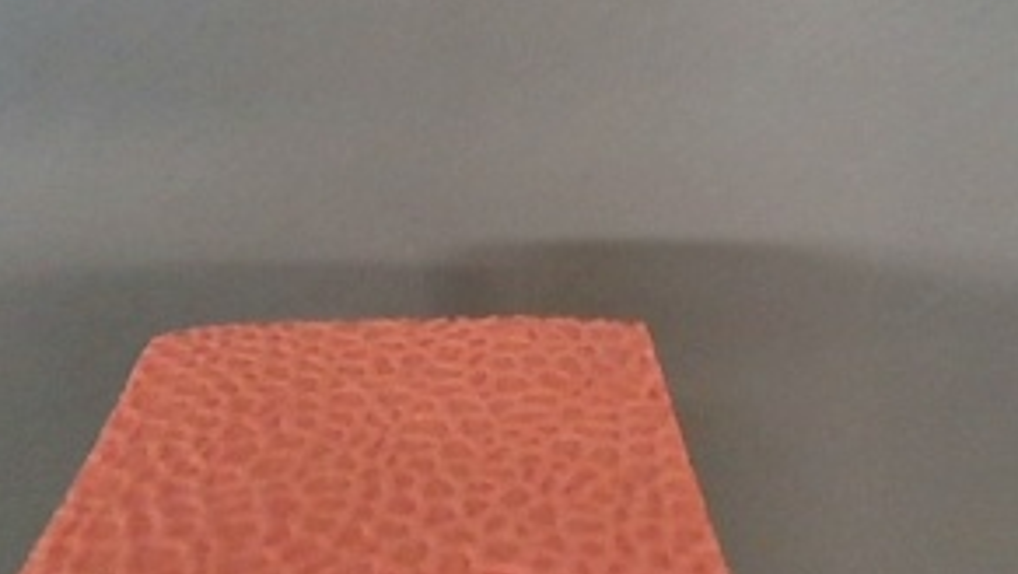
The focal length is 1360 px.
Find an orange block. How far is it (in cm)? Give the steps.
Pixel: (383, 526)
Opposite edges: (44, 539), (709, 521)
Span in pixels = √((709 − 44)² + (539 − 521)²) = 665 px
Real span ≈ 5.9 cm
Distance from the camera = focal length × real span ÷ span in pixels = 1360 × 5.9 ÷ 665 = 12.1 cm
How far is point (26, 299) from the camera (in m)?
0.217
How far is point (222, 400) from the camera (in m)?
0.143
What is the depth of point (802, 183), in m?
0.194
